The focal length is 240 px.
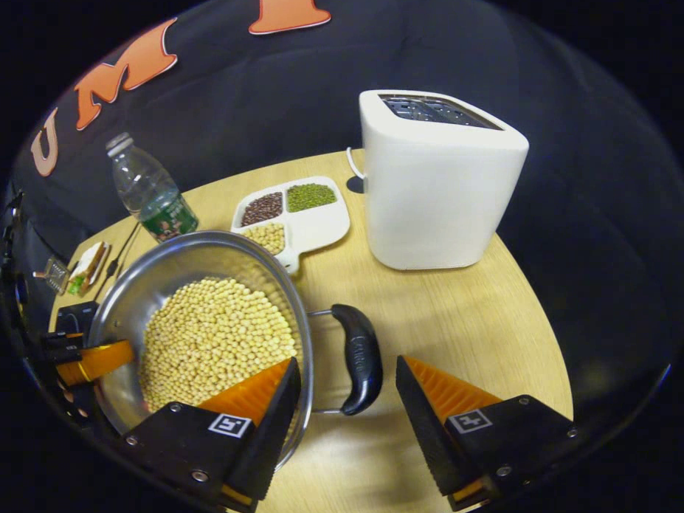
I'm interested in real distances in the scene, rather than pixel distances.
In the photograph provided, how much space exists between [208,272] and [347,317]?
16.8cm

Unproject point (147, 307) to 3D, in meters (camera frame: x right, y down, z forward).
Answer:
(-0.235, 0.068, 0.206)

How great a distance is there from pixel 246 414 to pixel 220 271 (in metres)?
0.185

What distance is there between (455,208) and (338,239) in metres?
0.134

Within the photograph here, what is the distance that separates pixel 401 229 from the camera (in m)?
0.181

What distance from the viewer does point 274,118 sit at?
40.3cm

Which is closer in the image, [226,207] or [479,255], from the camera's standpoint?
[479,255]

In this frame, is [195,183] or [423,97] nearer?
[423,97]

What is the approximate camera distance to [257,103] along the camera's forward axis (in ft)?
1.198

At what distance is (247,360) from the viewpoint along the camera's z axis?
0.170 metres

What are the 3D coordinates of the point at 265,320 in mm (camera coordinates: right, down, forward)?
(-68, 64, 194)

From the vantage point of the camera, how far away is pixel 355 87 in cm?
36.4

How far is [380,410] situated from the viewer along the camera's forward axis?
14.6 cm

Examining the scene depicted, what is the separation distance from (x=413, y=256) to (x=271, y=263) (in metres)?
0.120

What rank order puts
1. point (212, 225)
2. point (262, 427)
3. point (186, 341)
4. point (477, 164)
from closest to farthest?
point (262, 427)
point (477, 164)
point (186, 341)
point (212, 225)

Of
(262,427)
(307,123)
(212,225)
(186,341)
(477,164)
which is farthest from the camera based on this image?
(307,123)

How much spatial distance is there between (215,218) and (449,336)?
0.382 metres

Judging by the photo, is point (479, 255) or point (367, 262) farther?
point (367, 262)

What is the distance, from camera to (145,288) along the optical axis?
20.4cm

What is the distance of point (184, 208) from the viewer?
0.724 feet

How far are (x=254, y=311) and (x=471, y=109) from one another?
297mm

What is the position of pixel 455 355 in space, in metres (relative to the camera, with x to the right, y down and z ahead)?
(0.096, 0.094, 0.166)

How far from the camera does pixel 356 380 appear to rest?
122 mm
